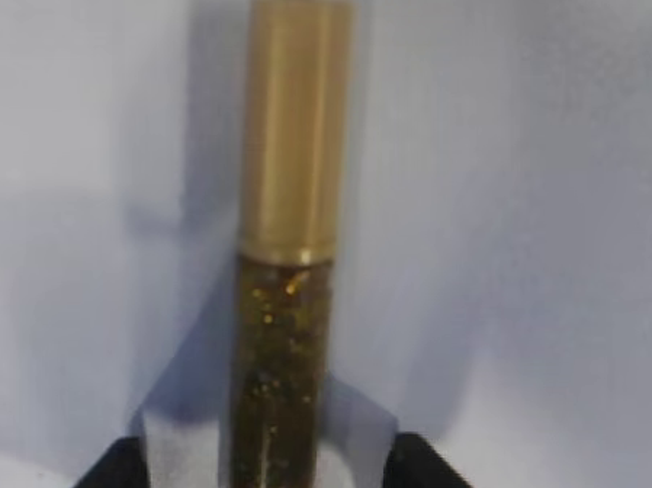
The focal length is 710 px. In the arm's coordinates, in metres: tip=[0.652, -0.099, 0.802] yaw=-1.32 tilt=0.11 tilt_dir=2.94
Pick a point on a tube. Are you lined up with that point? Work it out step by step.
Tube: pixel (279, 423)
Going straight down, the gripper lands at: (262, 456)
Gap right in the image ≈ 0.003 m
Gap up in the image ≈ 0.015 m
Image right, in the arm's axes = (cos(yaw), sin(yaw)) = (cos(-1.32), sin(-1.32)) = (0.248, -0.969)
Image up, in the arm's axes = (-sin(yaw), cos(yaw)) = (0.969, 0.248)
Move = gap right · image right + gap up · image up = 0.003 · (0.248, -0.969) + 0.015 · (0.969, 0.248) = (0.015, 0.001) m
New position = tip + move = (0.652, -0.099) + (0.015, 0.001) = (0.667, -0.098) m
Distance to move = √(0.015² + 0.001²) = 0.015 m
Lined up (within 0.02 m)? 0.015 < 0.02, so yes
